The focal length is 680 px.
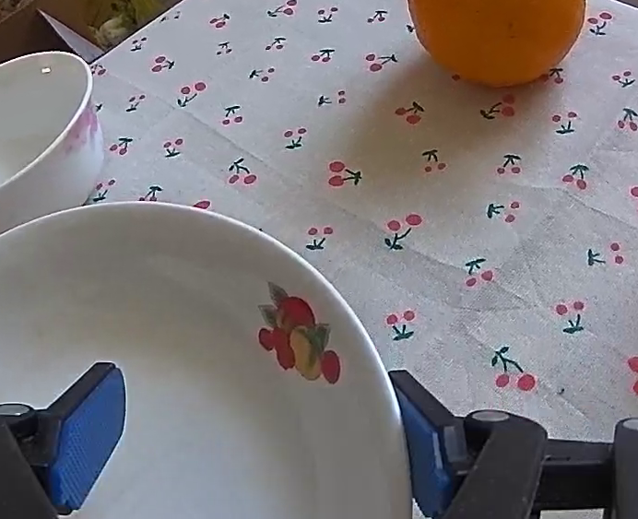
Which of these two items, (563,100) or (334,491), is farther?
(563,100)

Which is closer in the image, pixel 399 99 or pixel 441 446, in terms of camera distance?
pixel 441 446

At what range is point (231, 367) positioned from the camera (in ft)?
0.534

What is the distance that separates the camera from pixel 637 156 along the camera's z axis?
0.840 feet

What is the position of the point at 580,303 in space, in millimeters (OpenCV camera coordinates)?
(91, 16, 227)

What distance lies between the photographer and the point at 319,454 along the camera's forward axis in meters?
0.140

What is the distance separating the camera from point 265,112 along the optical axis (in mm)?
328

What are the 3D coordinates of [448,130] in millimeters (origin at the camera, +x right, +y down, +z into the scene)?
(56, -55, 291)

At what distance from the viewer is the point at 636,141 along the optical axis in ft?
0.852

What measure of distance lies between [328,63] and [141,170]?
0.108 m

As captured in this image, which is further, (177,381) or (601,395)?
(601,395)

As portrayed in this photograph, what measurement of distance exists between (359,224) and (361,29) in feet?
0.432

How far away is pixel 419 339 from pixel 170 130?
0.175m

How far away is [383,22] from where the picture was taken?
348 mm

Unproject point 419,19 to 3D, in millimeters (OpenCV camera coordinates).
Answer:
(45, -104, 288)

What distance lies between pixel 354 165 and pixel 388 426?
183mm

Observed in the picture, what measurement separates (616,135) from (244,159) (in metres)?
0.164

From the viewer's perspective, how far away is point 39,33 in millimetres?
1026

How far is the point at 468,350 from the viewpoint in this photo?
228 millimetres

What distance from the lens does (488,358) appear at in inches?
8.84

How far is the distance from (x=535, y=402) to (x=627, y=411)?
31 millimetres

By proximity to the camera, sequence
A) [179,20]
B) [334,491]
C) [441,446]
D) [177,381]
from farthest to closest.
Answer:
1. [179,20]
2. [177,381]
3. [334,491]
4. [441,446]

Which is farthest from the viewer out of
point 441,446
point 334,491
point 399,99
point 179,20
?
point 179,20
